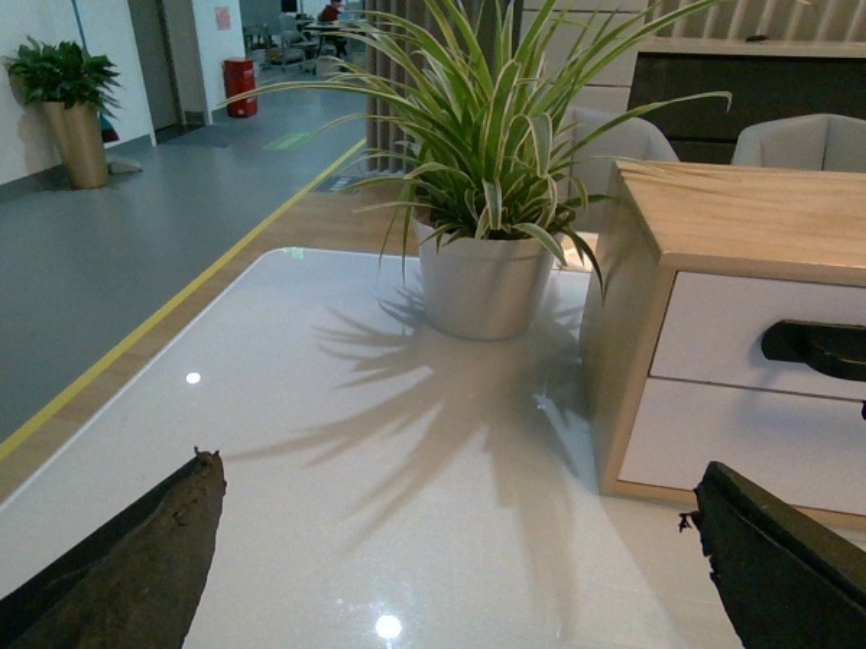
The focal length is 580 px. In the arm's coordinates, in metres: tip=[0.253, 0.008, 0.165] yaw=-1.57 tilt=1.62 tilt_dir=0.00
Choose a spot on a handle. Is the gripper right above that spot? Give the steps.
Handle: pixel (829, 347)
Going straight down, the gripper lands: below the image
Gap right in the image ≈ 0.248 m
Gap up in the image ≈ 0.222 m
Image right, in the arm's axes = (cos(yaw), sin(yaw)) = (cos(-1.57), sin(-1.57)) = (0.001, -1.000)
Image up, in the arm's axes = (-sin(yaw), cos(yaw)) = (1.000, 0.001)
Move = gap right * image right + gap up * image up = 0.248 * (0.001, -1.000) + 0.222 * (1.000, 0.001) = (0.222, -0.248) m
Goal = tip + move = (0.253, 0.008) + (0.222, -0.248) = (0.475, -0.240) m
Distance to move = sqrt(0.222^2 + (-0.248)^2) = 0.333 m
Lined up (within 0.02 m)? 0.333 >= 0.02, so no
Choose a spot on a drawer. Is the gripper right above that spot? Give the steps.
Drawer: pixel (716, 318)
Going straight down, the gripper lands: below the image
Gap right in the image ≈ 0.193 m
Gap up in the image ≈ 0.252 m
Image right, in the arm's axes = (cos(yaw), sin(yaw)) = (cos(-1.57), sin(-1.57)) = (0.001, -1.000)
Image up, in the arm's axes = (-sin(yaw), cos(yaw)) = (1.000, 0.001)
Move = gap right * image right + gap up * image up = 0.193 * (0.001, -1.000) + 0.252 * (1.000, 0.001) = (0.252, -0.193) m
Goal = tip + move = (0.253, 0.008) + (0.252, -0.193) = (0.505, -0.185) m
Distance to move = sqrt(0.252^2 + (-0.193)^2) = 0.317 m
Lined up (within 0.02 m)? 0.317 >= 0.02, so no
